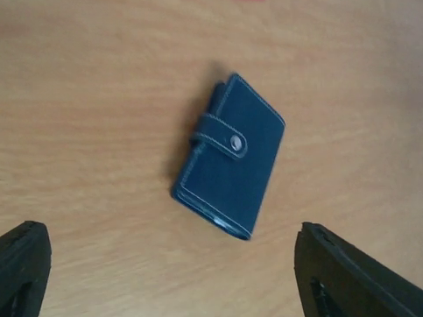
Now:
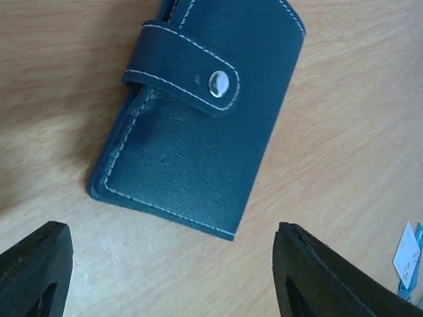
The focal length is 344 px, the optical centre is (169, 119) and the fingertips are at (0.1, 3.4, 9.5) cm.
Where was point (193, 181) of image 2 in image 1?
[226, 195]
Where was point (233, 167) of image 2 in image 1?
[247, 191]
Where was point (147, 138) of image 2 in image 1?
[202, 167]
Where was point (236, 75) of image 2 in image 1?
[245, 140]
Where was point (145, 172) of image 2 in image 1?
[202, 185]
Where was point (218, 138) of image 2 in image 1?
[238, 173]
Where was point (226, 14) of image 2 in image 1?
[237, 110]
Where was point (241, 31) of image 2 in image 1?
[245, 119]
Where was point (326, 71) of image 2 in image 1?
[309, 152]
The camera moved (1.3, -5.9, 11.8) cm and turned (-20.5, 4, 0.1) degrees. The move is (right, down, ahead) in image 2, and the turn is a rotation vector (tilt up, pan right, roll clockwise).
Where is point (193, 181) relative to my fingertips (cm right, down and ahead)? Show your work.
Same point in image 1: (226, 195)
Lens distortion: small
With the camera's turn undone = (226, 195) rotated by (20.5, -4, -0.1) degrees = (201, 70)
Disparity in y = 70 − 181 = -111 px
Pixels from centre = 70 − 119 = -49 px
Depth = (focal length × move down − pixels from centre × move ahead) ÷ disparity = (344 × (-5.9) − (-49) × 11.8) ÷ (-111) = (-2029.6 − (-578.2)) ÷ (-111) = -1451.4 ÷ (-111) = 13.1 cm
Right of the camera = (x − centre x) × depth ÷ focal length = (193 − 169) × 13.1 ÷ 344 = 0.9 cm
Down from the camera = (y − centre y) × depth ÷ focal length = (181 − 119) × 13.1 ÷ 344 = 2.4 cm
Offset = (right, down, depth) − fingertips = (0.9, 2.4, 13.1) − (0.1, 3.4, 9.5) = (0.8, -1.0, 3.6) cm
Would the fingertips close on that exact spot? no
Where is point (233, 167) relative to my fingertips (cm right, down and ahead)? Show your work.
Same point in image 1: (247, 191)
Lens distortion: small
With the camera's turn undone = (247, 191) rotated by (20.5, -4, -0.1) degrees = (221, 66)
Disparity in y = 66 − 167 = -101 px
Pixels from centre = 66 − 119 = -53 px
Depth = (focal length × move down − pixels from centre × move ahead) ÷ disparity = (344 × (-5.9) − (-53) × 11.8) ÷ (-101) = (-2029.6 − (-625.4)) ÷ (-101) = -1404.2 ÷ (-101) = 13.9 cm
Right of the camera = (x − centre x) × depth ÷ focal length = (233 − 169) × 13.9 ÷ 344 = 2.6 cm
Down from the camera = (y − centre y) × depth ÷ focal length = (167 − 119) × 13.9 ÷ 344 = 1.9 cm
Offset = (right, down, depth) − fingertips = (2.6, 1.9, 13.9) − (0.1, 3.4, 9.5) = (2.5, -1.5, 4.4) cm
Would the fingertips close on that exact spot? no
